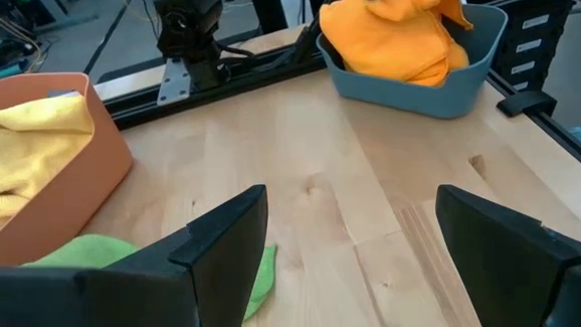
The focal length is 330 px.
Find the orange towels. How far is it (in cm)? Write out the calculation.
Pixel: (387, 25)
Opposite edges: (319, 13), (444, 27)
Apparent span = √((444 − 319)² + (27 − 13)²) = 126 px
True span ≈ 14.7 cm
Depth = focal length × true span / apparent span = 330 × 14.7 / 126 = 38.5 cm
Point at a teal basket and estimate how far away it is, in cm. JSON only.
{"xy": [441, 92], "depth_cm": 34.6}
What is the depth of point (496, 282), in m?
0.077
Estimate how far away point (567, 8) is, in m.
0.529
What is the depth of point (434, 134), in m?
0.366
